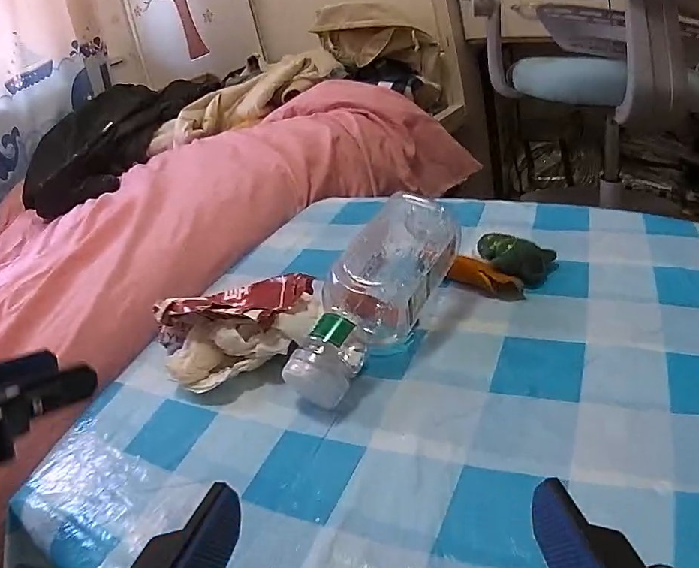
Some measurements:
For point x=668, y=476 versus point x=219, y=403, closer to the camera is point x=668, y=476.
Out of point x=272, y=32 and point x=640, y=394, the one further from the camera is point x=272, y=32.
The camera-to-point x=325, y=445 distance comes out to 10.3 inches.
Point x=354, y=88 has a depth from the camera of 35.5 inches.
